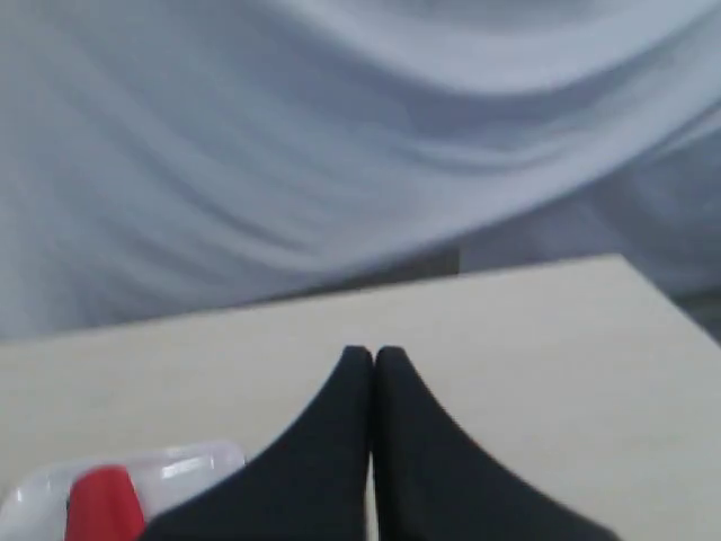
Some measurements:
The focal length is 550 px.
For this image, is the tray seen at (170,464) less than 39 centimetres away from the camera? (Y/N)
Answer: N
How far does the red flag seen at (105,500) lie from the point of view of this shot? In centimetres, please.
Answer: 42.3 centimetres
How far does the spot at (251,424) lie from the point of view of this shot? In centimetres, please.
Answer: 52.9 centimetres
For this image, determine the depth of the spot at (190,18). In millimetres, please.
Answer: 601 millimetres
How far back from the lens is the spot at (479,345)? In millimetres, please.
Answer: 607 millimetres
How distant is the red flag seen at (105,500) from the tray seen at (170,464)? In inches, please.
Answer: 2.8 inches
